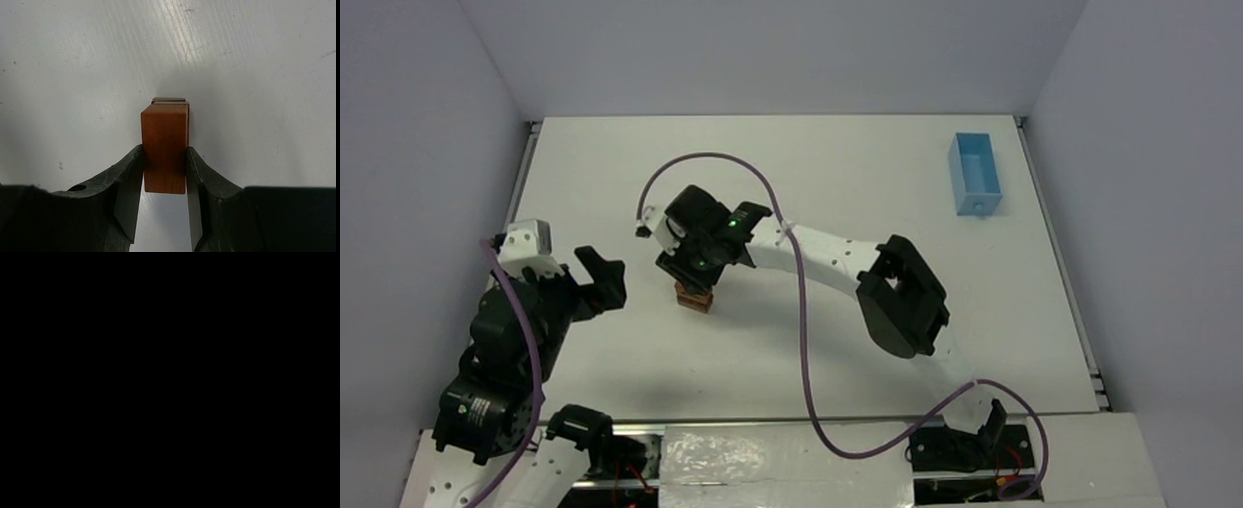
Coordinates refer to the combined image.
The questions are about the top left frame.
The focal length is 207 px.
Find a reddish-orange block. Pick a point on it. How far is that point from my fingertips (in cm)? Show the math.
Where the fingertips would meet: pixel (164, 150), depth ~ 14.9 cm
Reddish-orange block: pixel (165, 147), depth ~ 13.8 cm
Forward = object depth - fingertip depth = 13.8 - 14.9 = -1.1 cm
Right of the fingertips ~ 0.1 cm
Down from the fingertips ~ -0.4 cm
Total distance = sqrt(forward**2 + right**2 + down**2) = sqrt((-1.1)**2 + 0.1**2 + (-0.4)**2) = 1.2 cm
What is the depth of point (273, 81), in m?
0.193
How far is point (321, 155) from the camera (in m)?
0.207
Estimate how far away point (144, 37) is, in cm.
19.3
